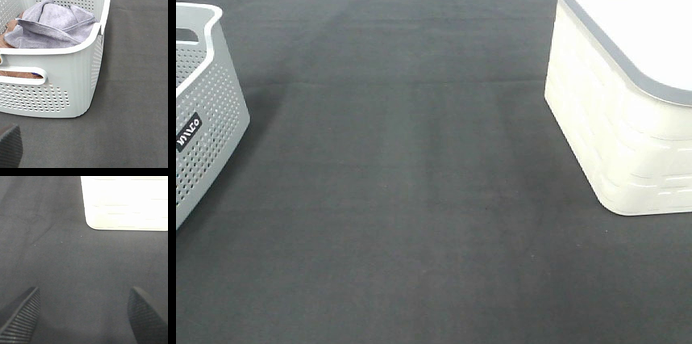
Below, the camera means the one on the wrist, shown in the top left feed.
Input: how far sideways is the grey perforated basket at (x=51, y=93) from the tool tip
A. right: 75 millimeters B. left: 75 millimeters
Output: B. left: 75 millimeters
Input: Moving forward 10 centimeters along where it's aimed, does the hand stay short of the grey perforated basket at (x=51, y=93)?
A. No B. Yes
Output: B. Yes
